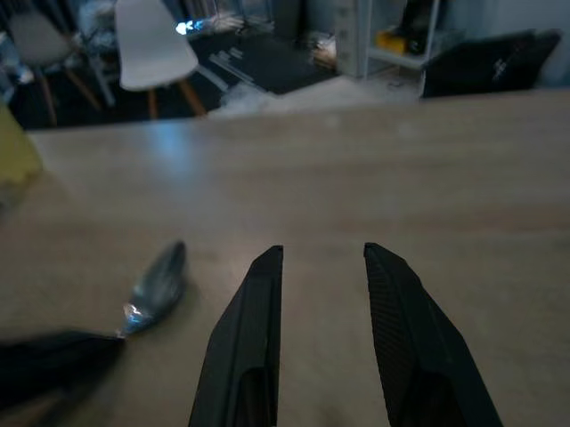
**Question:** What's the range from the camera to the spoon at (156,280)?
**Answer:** 231 mm

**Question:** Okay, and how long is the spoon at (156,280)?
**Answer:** 63 mm

